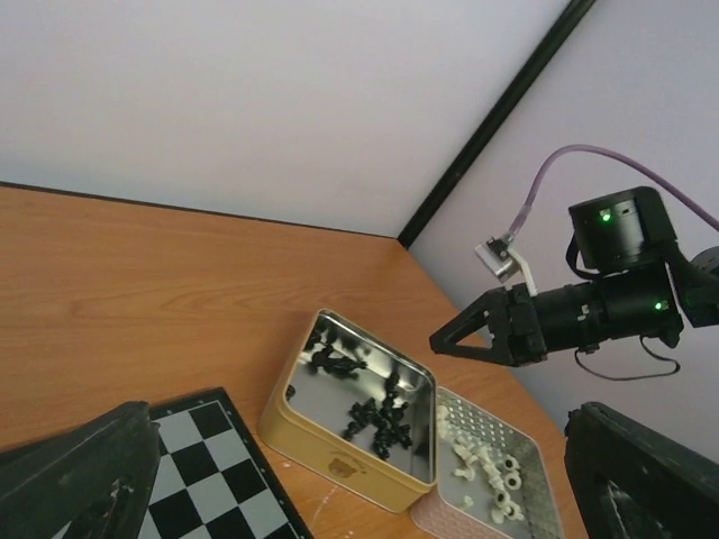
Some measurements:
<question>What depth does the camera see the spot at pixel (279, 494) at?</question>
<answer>roughly 381 mm</answer>
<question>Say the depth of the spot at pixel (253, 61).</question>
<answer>roughly 594 mm</answer>
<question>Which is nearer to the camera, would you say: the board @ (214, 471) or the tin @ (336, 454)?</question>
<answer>the board</answer>
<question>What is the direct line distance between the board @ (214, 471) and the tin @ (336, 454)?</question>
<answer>roughly 115 mm</answer>
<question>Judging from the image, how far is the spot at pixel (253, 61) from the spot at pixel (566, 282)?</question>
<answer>roughly 661 mm</answer>
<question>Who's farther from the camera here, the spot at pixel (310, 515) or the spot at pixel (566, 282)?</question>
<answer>the spot at pixel (566, 282)</answer>
